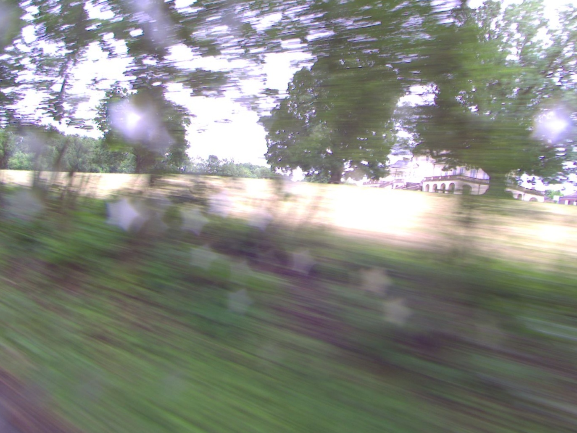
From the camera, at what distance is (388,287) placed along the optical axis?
5419 millimetres

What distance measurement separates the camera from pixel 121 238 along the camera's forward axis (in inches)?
298

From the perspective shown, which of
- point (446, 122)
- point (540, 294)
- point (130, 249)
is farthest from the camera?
point (130, 249)

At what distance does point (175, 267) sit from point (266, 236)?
207 centimetres

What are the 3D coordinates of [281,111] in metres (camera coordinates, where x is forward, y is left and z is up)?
(8.95, 0.14, 2.17)

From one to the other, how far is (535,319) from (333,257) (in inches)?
154

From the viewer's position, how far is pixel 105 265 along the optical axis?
6253 mm

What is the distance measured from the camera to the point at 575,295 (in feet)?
15.2

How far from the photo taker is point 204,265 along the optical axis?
5.60m

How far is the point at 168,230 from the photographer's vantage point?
732cm

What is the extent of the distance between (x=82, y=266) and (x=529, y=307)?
5.93 m

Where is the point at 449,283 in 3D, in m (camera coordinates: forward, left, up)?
(3.52, -1.40, -0.56)

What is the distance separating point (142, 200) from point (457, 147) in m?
4.12

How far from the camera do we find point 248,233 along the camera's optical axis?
25.3ft

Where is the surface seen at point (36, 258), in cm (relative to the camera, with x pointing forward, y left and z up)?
(707, 410, -67)

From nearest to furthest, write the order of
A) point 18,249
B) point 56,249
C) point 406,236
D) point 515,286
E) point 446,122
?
point 446,122 → point 515,286 → point 56,249 → point 18,249 → point 406,236

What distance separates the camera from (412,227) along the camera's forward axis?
1304 cm

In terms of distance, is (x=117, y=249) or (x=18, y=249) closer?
(x=117, y=249)

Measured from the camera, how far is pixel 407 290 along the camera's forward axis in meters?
4.74

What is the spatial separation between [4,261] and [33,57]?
151 inches

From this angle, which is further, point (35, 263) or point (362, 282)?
point (35, 263)

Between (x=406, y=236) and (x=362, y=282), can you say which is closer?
(x=362, y=282)

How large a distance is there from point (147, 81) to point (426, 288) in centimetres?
437
